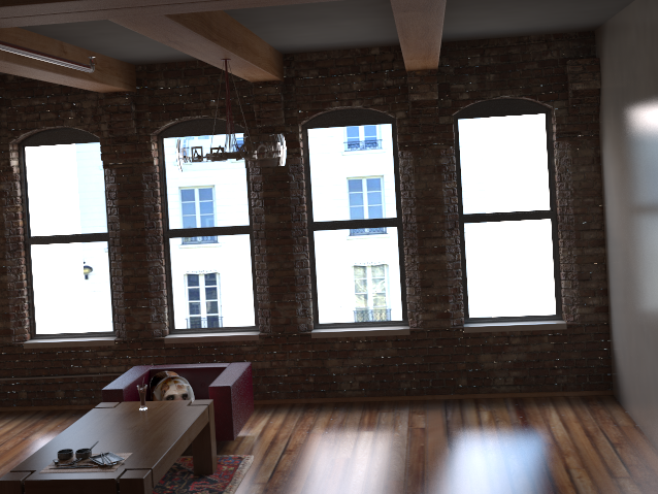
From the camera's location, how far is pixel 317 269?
9.06 meters

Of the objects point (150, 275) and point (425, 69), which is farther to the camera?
point (150, 275)

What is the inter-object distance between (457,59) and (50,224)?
4422 millimetres

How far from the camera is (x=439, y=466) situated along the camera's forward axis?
6970 millimetres

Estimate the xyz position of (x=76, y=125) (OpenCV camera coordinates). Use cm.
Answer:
(-250, -121, 895)

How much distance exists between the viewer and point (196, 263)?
9184 millimetres

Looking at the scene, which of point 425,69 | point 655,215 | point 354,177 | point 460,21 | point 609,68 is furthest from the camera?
point 354,177

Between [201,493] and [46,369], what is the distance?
3315 millimetres

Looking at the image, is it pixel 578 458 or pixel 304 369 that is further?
pixel 304 369

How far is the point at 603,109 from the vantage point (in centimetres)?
819

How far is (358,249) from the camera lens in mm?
8995

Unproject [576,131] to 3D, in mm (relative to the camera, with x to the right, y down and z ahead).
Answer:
(2297, -1076, 8481)

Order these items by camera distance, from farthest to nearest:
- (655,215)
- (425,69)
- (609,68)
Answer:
(425,69) → (609,68) → (655,215)

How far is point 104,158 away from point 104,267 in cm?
113

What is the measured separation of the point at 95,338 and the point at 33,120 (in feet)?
7.48

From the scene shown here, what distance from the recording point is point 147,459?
5727 mm

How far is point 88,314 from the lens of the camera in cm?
935

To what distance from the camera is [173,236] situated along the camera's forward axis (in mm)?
9173

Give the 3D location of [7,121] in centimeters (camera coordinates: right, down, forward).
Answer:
(-321, -126, 903)

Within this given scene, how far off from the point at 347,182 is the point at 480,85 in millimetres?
1587

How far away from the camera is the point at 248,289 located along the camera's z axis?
9150 mm

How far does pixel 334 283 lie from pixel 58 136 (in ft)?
10.4

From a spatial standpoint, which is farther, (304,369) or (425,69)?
(304,369)
